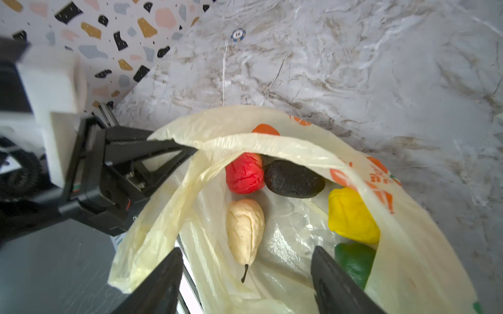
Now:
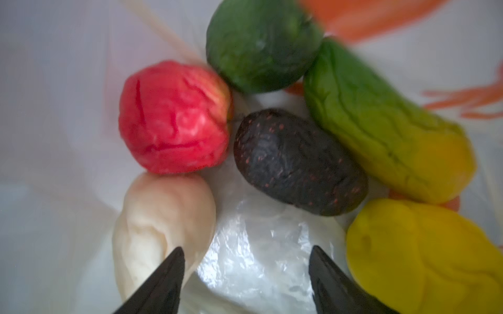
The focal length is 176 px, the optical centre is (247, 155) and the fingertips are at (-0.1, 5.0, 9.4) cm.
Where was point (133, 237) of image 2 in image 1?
[238, 219]
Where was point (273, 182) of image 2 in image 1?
[283, 184]
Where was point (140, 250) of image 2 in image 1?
[242, 224]
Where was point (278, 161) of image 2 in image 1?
[282, 175]
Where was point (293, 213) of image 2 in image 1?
[299, 210]
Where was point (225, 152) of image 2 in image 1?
[262, 180]
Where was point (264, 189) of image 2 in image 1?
[280, 189]
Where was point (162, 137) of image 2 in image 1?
[241, 175]
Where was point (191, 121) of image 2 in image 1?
[250, 167]
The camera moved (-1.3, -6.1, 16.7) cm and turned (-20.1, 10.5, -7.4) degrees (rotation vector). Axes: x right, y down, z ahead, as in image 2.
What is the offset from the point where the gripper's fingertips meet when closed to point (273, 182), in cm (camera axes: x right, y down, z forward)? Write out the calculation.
Same point in image 1: (283, 184)
Lens distortion: small
With the camera's turn undone = (283, 184) rotated by (20.1, -10.5, 7.4) degrees = (250, 124)
Parallax in y = 124 − 182 = -58 px
Pixels from centre = 124 − 155 = -31 px
Depth = (focal length × move down − pixels from centre × move ahead) / parallax = (176 × (-6.1) − (-31) × 16.7) / (-58) = (-1073.6 − (-517.7)) / (-58) = -555.9 / (-58) = 9.6 cm
Right of the camera = (x − centre x) × depth / focal length = (273 − 247) × 9.6 / 176 = 1.4 cm
Down from the camera = (y − centre y) × depth / focal length = (182 − 155) × 9.6 / 176 = 1.5 cm
From the fingertips = (right, down, depth) − fingertips = (1.4, 1.5, 9.6) − (-0.1, 5.0, 9.4) = (1.5, -3.5, 0.2) cm
Would closing now pinch that exact spot? no
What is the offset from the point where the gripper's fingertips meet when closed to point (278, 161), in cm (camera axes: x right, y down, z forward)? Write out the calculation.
Same point in image 1: (282, 175)
Lens distortion: small
With the camera's turn undone = (282, 175) rotated by (20.1, -10.5, 7.4) degrees = (251, 115)
Parallax in y = 115 − 161 = -46 px
Pixels from centre = 115 − 155 = -40 px
Depth = (focal length × move down − pixels from centre × move ahead) / parallax = (176 × (-6.1) − (-40) × 16.7) / (-46) = (-1073.6 − (-668)) / (-46) = -405.6 / (-46) = 8.8 cm
Right of the camera = (x − centre x) × depth / focal length = (278 − 247) × 8.8 / 176 = 1.6 cm
Down from the camera = (y − centre y) × depth / focal length = (161 − 155) × 8.8 / 176 = 0.3 cm
From the fingertips = (right, down, depth) − fingertips = (1.6, 0.3, 8.8) − (-0.1, 5.0, 9.4) = (1.7, -4.7, -0.6) cm
Would closing now pinch that exact spot? no
